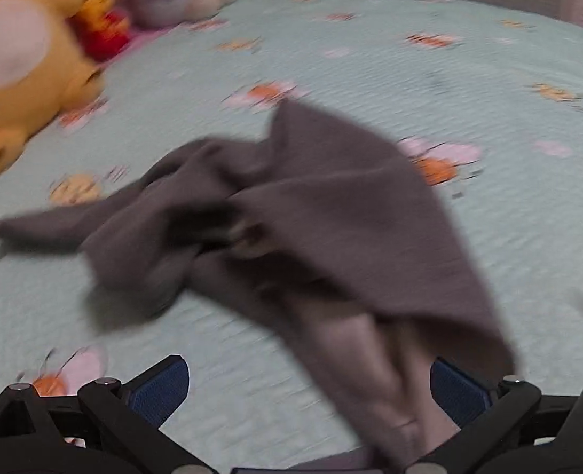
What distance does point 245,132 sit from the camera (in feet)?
1.899

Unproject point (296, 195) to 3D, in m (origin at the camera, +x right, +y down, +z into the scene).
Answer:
(0.004, -0.033, 0.313)

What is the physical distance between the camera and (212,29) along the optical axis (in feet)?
3.430

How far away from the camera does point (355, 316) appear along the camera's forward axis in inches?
11.11

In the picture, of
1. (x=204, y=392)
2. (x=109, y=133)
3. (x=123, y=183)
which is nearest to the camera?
(x=204, y=392)

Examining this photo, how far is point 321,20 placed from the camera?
1.012 metres

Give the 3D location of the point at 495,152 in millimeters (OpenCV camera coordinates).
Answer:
(288, -124, 504)

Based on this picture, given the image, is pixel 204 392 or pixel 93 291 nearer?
pixel 204 392

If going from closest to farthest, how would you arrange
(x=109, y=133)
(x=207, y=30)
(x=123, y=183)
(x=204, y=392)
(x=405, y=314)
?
(x=405, y=314) < (x=204, y=392) < (x=123, y=183) < (x=109, y=133) < (x=207, y=30)

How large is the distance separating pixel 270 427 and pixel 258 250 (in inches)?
5.63

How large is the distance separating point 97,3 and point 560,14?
93.40 inches

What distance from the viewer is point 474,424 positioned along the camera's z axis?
7.2 cm

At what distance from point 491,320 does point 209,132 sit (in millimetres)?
502

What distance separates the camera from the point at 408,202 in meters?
0.310

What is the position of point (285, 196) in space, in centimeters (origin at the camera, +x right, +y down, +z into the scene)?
(-0.5, -3.2, 31.4)

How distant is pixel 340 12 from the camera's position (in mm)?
1076

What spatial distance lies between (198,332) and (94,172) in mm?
357

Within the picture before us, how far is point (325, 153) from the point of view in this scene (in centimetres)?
34.7

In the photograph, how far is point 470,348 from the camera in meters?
0.223

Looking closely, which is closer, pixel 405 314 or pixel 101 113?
pixel 405 314

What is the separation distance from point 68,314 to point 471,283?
380 mm

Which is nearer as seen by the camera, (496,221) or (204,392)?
(204,392)

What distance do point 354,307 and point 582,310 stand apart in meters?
0.242
